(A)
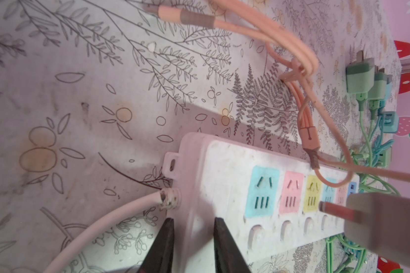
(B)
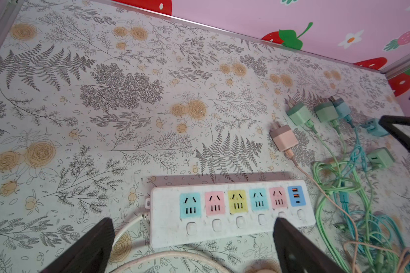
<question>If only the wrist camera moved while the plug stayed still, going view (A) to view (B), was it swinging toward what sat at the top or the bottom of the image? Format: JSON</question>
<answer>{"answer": "the top"}</answer>
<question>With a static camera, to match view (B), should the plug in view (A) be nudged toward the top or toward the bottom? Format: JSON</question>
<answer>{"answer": "toward the bottom"}</answer>
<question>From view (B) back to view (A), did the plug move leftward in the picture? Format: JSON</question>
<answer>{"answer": "no"}</answer>
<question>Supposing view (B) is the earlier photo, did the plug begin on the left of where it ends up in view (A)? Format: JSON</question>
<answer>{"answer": "yes"}</answer>
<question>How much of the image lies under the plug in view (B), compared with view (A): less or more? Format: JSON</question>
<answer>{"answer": "less"}</answer>
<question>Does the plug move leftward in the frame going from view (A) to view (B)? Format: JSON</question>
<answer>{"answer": "yes"}</answer>
